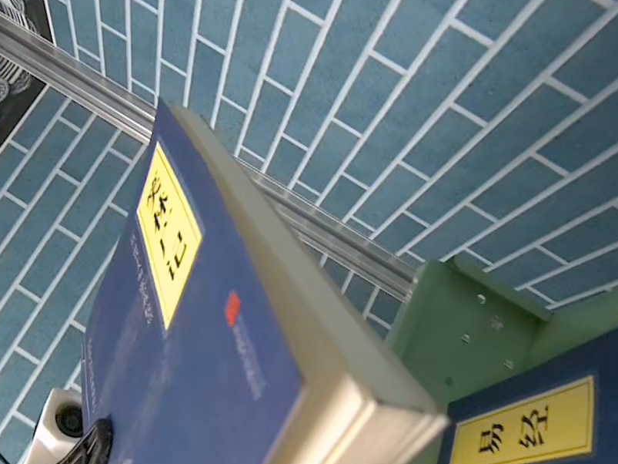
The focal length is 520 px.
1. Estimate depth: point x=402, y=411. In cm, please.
About 8.6 centimeters.
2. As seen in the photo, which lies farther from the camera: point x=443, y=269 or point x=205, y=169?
Point x=443, y=269.
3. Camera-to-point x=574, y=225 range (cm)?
About 57.9 centimeters.
